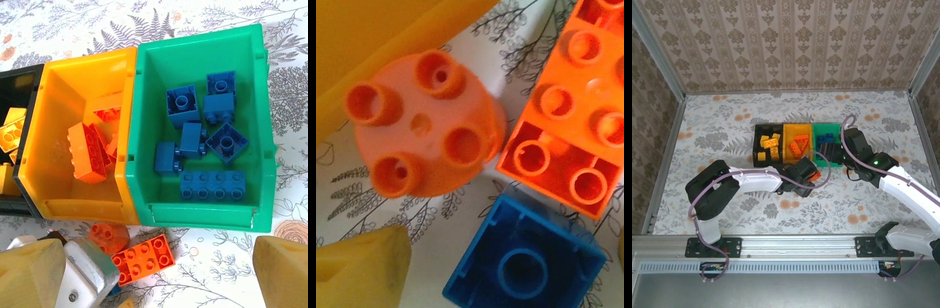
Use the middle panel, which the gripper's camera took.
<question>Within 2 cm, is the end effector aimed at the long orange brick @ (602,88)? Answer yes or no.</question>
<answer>no</answer>
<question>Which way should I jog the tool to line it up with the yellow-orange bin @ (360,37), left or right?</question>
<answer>Hmm, left.</answer>
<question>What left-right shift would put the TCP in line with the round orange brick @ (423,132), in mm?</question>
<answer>Should be 20 mm to the left.</answer>
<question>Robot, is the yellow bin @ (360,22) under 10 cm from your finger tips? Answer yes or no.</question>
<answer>yes</answer>
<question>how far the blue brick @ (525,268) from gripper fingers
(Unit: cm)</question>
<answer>Approximately 1.5 cm.</answer>
